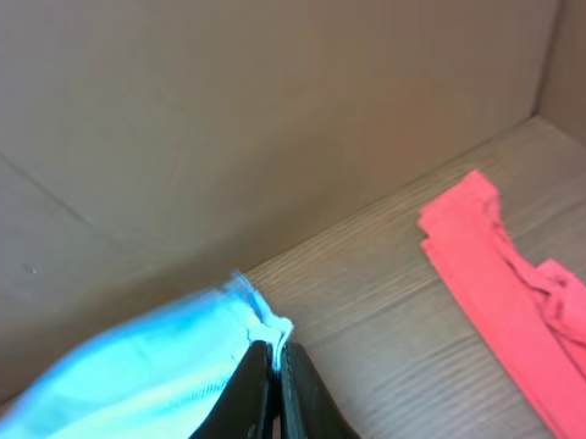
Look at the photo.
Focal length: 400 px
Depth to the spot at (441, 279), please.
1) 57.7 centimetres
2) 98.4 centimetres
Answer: 1) 57.7 centimetres
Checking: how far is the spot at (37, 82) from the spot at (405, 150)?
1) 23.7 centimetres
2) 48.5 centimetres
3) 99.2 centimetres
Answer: 2) 48.5 centimetres
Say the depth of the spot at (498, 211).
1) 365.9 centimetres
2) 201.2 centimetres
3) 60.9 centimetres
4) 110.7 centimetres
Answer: 3) 60.9 centimetres
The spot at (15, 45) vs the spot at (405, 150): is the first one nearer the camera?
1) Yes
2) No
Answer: 1) Yes
